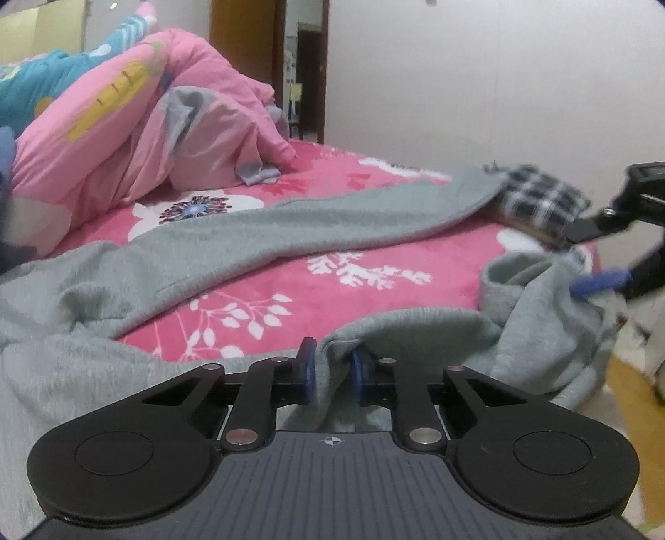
Quick one: depth of the grey sweatshirt at (258, 233)? (in centimetres) 39.4 cm
Please identify which of the pink floral bed at (374, 291) and the spot at pixel (438, 208) is nearest the camera. The pink floral bed at (374, 291)
Say the depth of the doorway. (in centimetres) 264.3 cm
camera to the black-and-white checked cloth distance pls
(in centimetres) 44.7 cm
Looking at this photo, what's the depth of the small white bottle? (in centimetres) I don't see the small white bottle anywhere in the frame.
